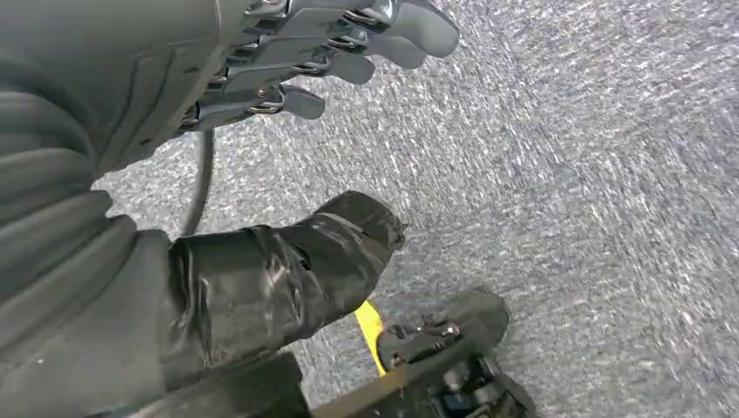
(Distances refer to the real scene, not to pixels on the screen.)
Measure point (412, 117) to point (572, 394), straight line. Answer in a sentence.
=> In the real scene, point (412, 117) and point (572, 394) are separated by 30.9 centimetres, point to point.
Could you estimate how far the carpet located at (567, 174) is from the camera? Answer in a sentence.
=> Measured from the camera, the carpet located at (567, 174) is 34.9 centimetres away.
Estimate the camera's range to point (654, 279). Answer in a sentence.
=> The distance between the lens and point (654, 279) is 33.7 centimetres.
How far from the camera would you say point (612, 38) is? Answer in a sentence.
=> The distance from the camera to point (612, 38) comes out to 33.1 centimetres.
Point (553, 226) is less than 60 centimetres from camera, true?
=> yes
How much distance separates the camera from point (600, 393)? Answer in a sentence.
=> The camera is separated from point (600, 393) by 35.1 centimetres.
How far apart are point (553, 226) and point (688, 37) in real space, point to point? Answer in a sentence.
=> The straight-line distance between point (553, 226) and point (688, 37) is 19.2 centimetres.
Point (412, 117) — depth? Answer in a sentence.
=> The depth of point (412, 117) is 37.7 centimetres.
